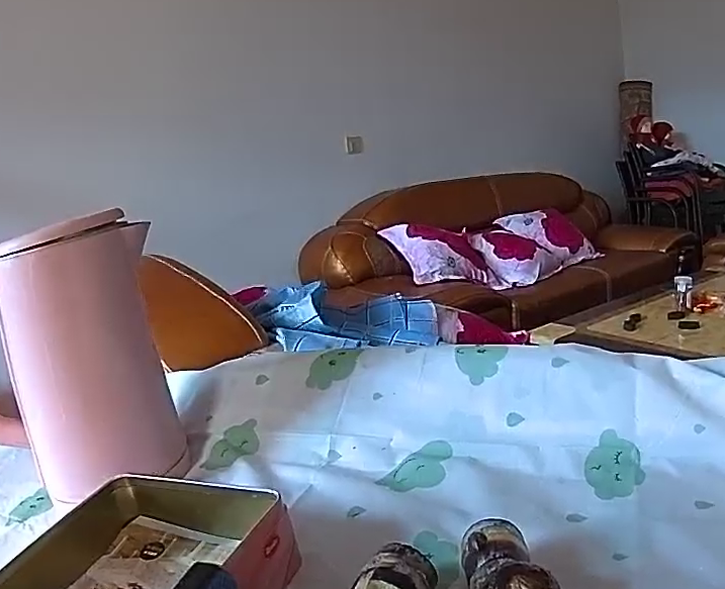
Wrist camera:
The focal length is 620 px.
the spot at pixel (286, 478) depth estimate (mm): 473
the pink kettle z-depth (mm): 445
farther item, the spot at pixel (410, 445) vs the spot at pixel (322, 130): spot at pixel (322, 130)
